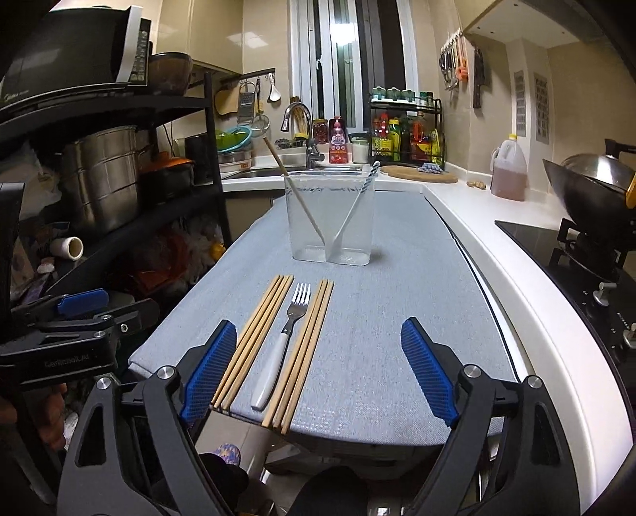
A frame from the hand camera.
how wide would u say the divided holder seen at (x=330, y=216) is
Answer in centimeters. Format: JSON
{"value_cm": 14.5}
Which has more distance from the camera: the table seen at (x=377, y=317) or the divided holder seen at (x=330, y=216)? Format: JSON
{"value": "divided holder"}
